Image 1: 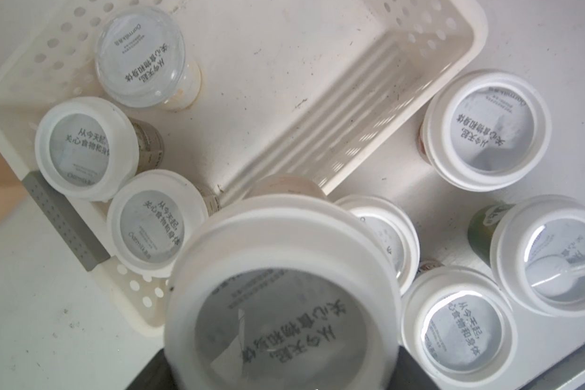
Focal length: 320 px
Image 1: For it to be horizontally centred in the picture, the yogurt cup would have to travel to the right.
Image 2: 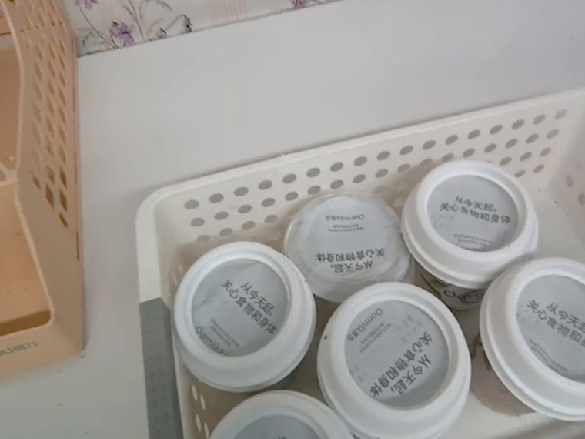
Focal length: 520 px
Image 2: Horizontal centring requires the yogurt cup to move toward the left.
